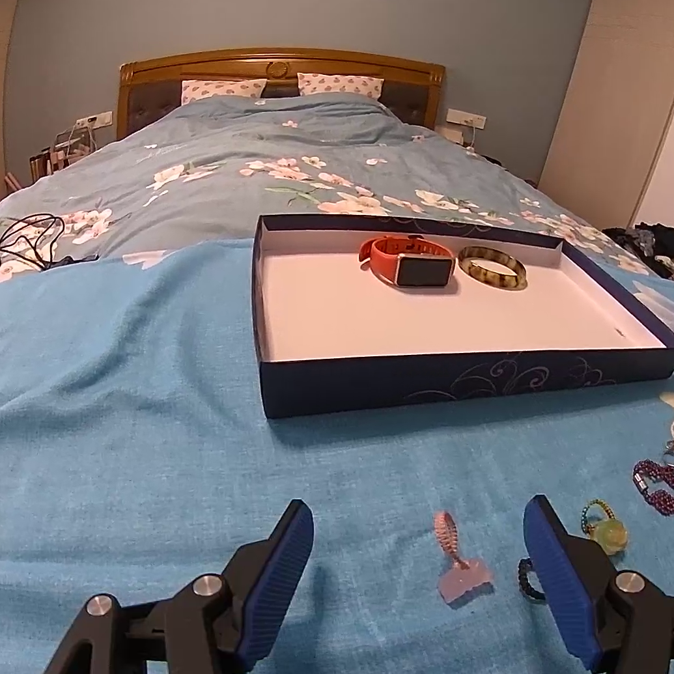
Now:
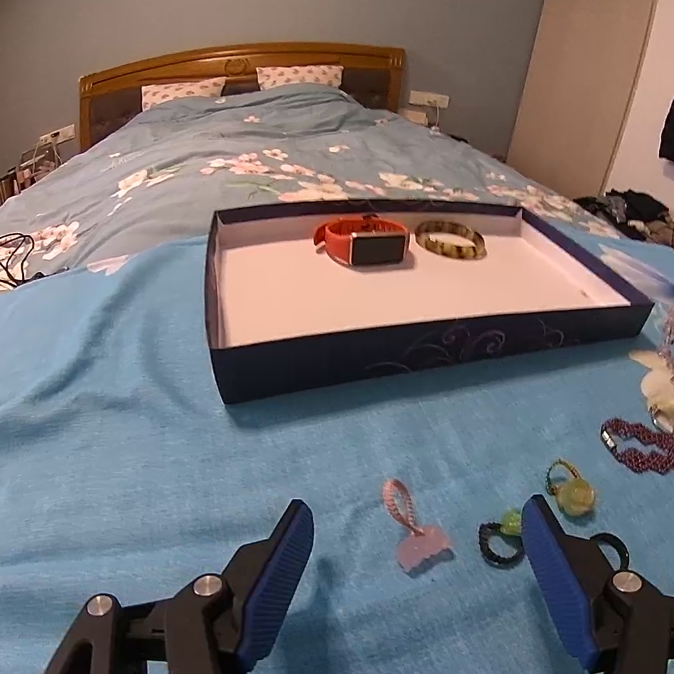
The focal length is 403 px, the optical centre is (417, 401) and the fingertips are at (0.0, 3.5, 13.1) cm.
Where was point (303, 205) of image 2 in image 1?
[349, 218]
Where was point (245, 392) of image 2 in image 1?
[290, 408]
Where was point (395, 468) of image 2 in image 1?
[440, 498]
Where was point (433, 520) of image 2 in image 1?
[474, 552]
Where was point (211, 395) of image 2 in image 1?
[253, 407]
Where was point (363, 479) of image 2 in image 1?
[407, 507]
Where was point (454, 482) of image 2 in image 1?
[496, 515]
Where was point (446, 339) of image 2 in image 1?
[494, 372]
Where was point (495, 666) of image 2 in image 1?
out of view
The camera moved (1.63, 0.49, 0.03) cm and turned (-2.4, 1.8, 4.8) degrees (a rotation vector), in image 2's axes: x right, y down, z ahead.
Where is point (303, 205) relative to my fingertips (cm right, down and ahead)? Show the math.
Same point in image 1: (349, 218)
Lens distortion: too large to triangulate
Depth by eye ≈ 29.1 cm
Right of the camera ≈ -9.3 cm
Down from the camera ≈ -16.0 cm
Offset = (right, down, depth) − fingertips = (-9.3, -16.0, 29.1) − (0.0, 3.5, 13.1) = (-9.3, -19.5, 16.0) cm
If I closed now, would that point be between the fingertips? no
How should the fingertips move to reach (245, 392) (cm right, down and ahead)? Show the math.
Same point in image 1: (290, 408)
Lens distortion: too large to triangulate
Depth by eye ≈ 17.1 cm
Right of the camera ≈ -7.9 cm
Down from the camera ≈ -0.4 cm
Offset = (right, down, depth) − fingertips = (-7.9, -0.4, 17.1) − (0.0, 3.5, 13.1) = (-7.9, -3.9, 4.0) cm
If I closed now, would that point be between the fingertips? no
